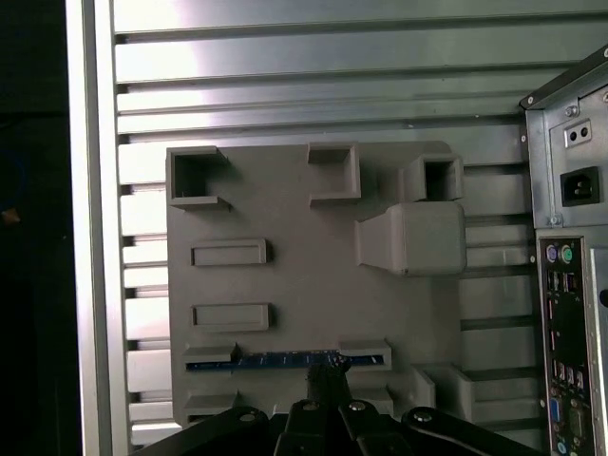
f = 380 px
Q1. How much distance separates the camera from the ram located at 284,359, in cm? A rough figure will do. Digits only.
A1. 26

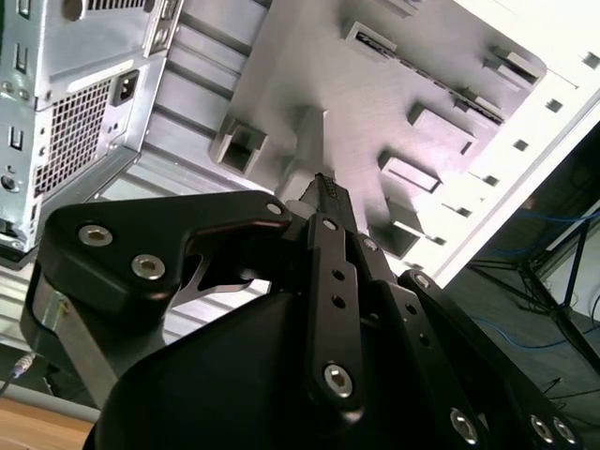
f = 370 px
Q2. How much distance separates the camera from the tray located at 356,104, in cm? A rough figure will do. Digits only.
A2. 31

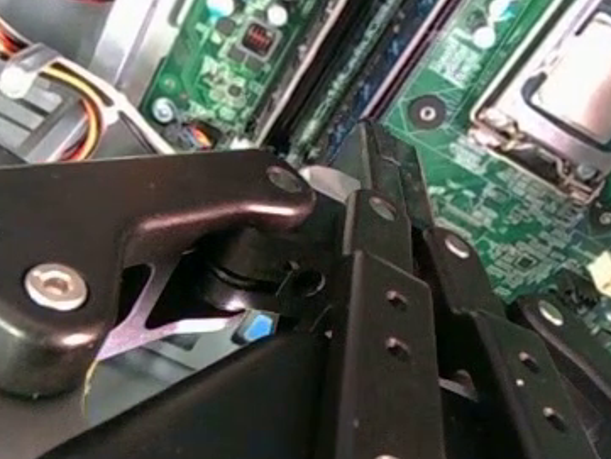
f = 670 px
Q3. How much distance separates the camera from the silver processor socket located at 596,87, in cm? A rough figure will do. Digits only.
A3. 20

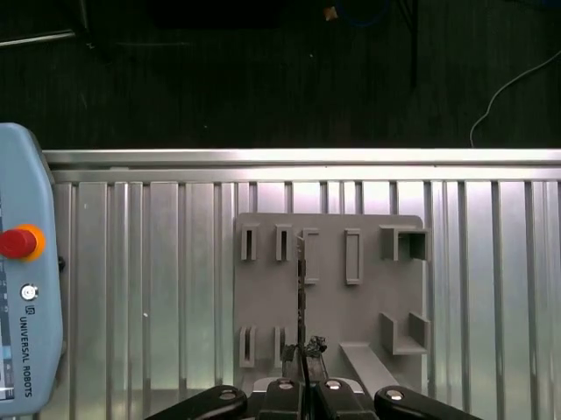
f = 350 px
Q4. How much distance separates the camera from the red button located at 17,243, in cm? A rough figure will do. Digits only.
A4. 32

